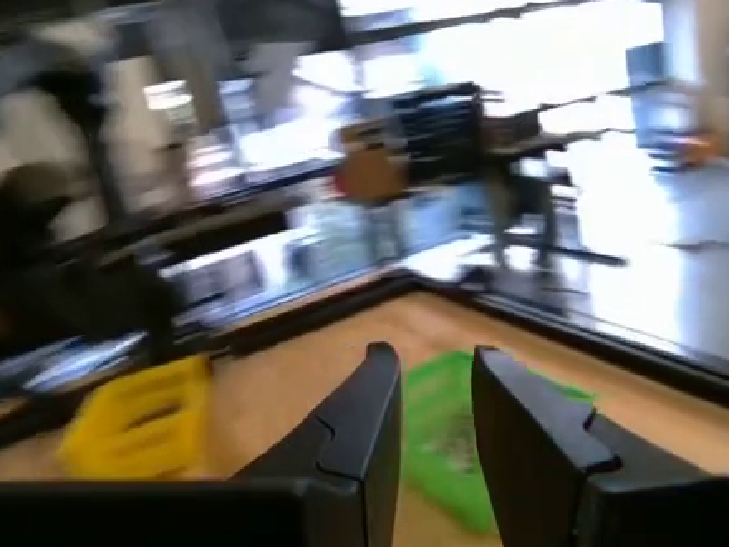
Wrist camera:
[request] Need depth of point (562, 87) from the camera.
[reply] Around 424 centimetres
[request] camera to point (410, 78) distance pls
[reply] Around 386 centimetres
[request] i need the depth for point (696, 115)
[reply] Around 417 centimetres
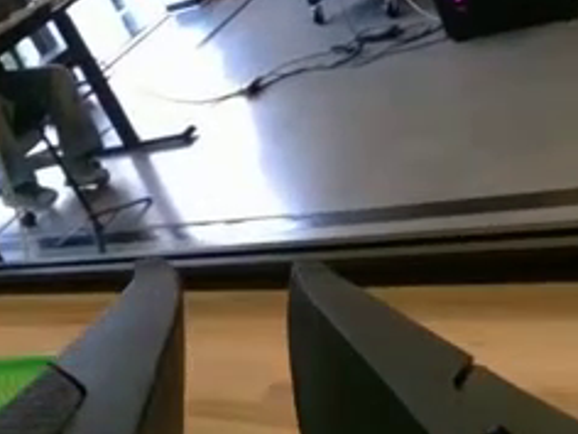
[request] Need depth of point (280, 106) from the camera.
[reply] Around 324 centimetres
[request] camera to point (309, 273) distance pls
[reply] Around 10 centimetres
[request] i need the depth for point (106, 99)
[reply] Around 342 centimetres
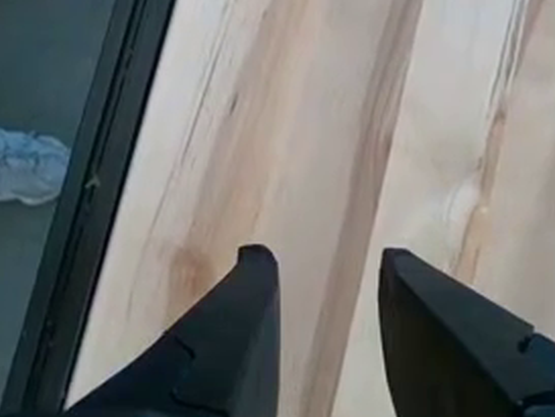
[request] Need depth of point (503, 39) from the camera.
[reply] Around 27 centimetres
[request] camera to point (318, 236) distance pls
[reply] Around 25 centimetres
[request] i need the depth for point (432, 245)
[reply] Around 26 centimetres
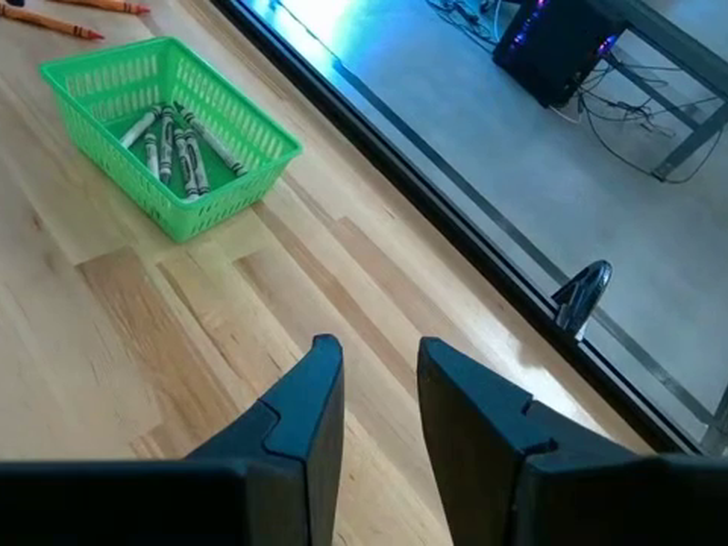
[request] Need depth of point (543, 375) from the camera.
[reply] Around 39 centimetres
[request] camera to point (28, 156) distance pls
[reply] Around 34 centimetres
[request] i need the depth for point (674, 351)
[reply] Around 191 centimetres
